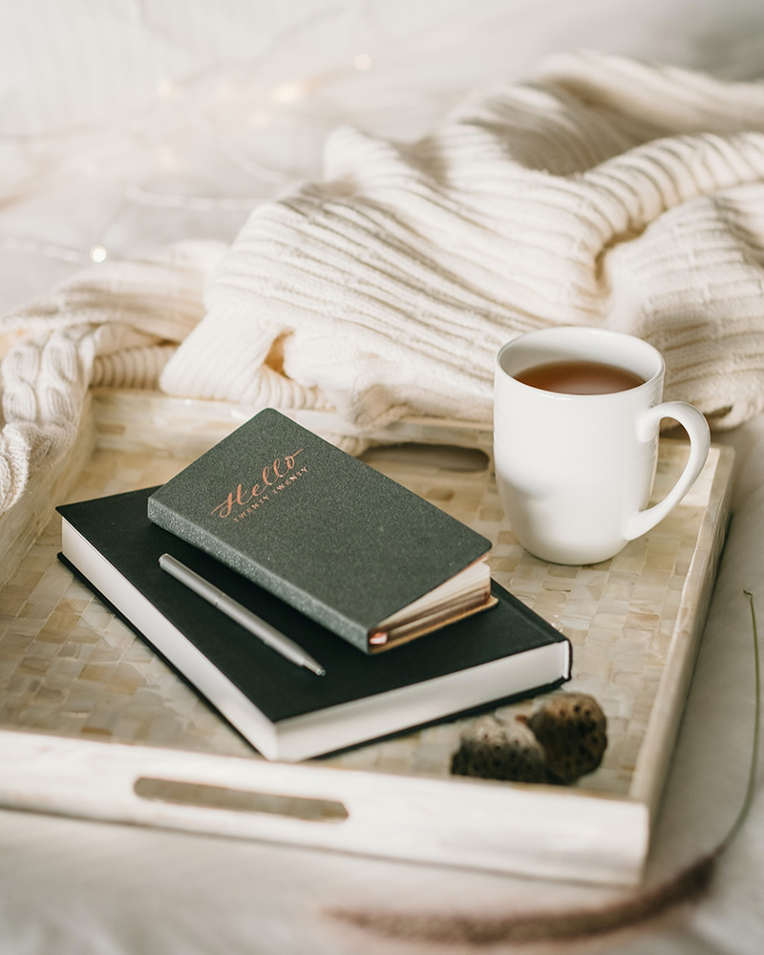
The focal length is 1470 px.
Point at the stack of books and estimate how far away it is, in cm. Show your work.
Position in the image: (310, 592)
Opposite edges: (58, 508), (566, 676)
Span in the image = √((566 - 58)² + (676 - 508)²) = 535 px
Real span ≈ 24.6 cm
Distance = focal length · real span / span in the image = 1470 · 24.6 / 535 = 67.6 cm
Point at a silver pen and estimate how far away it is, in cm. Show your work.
Position in the image: (240, 615)
Opposite edges: (159, 558), (324, 674)
Span in the image = √((324 - 159)² + (674 - 558)²) = 202 px
Real span ≈ 9.2 cm
Distance = focal length · real span / span in the image = 1470 · 9.2 / 202 = 67.0 cm
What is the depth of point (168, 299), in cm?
96.4
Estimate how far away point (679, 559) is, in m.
0.77
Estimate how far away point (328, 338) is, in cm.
86.6
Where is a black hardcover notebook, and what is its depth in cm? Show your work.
Position in the image: (275, 679)
Opposite edges: (65, 557), (565, 679)
Span in the image = √((565 - 65)² + (679 - 557)²) = 515 px
Real span ≈ 23.1 cm
Distance = focal length · real span / span in the image = 1470 · 23.1 / 515 = 65.9 cm
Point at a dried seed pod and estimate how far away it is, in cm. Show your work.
Position in the image: (499, 752)
Opposite edges: (459, 746), (543, 758)
Span in the image = √((543 - 459)² + (758 - 746)²) = 85 px
Real span ≈ 3.6 cm
Distance = focal length · real span / span in the image = 1470 · 3.6 / 85 = 62.3 cm
